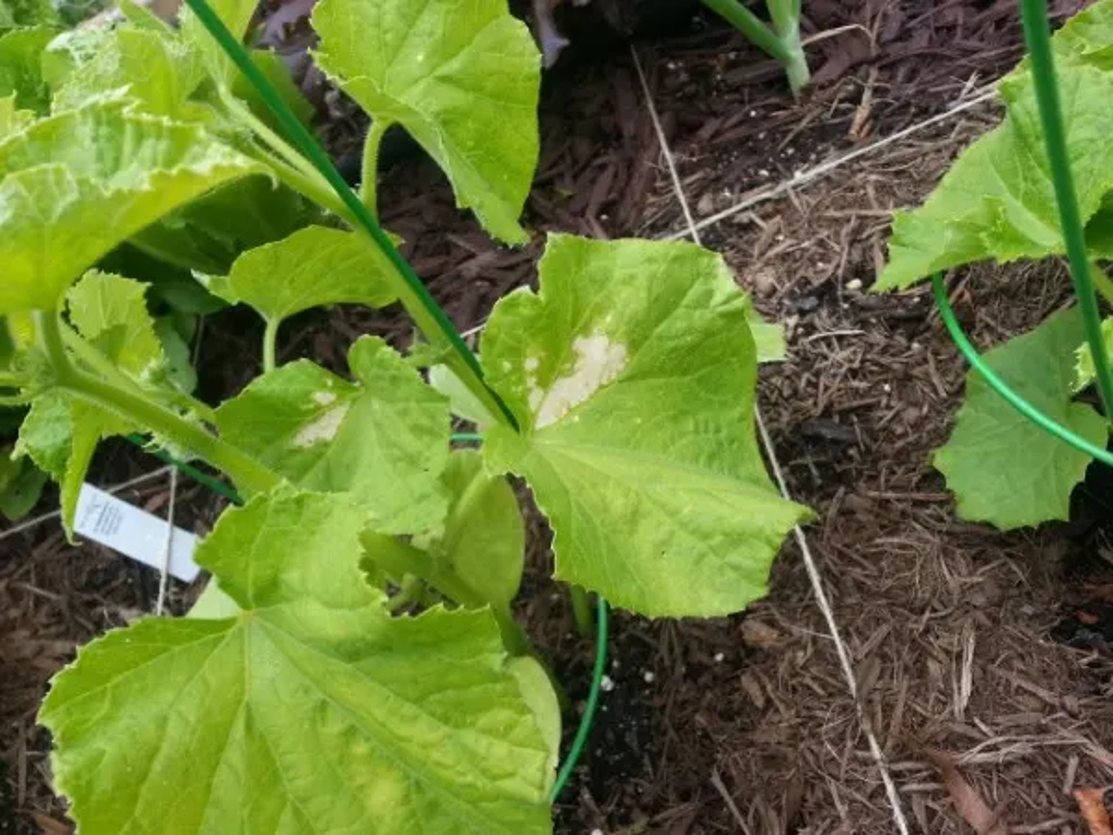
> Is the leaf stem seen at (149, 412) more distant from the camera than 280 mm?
Yes
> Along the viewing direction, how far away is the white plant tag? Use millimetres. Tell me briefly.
Maybe 784 mm.
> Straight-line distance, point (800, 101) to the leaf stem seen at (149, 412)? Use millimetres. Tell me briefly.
~420 mm
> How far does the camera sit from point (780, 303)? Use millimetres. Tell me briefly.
Roughly 773 mm from the viewpoint.
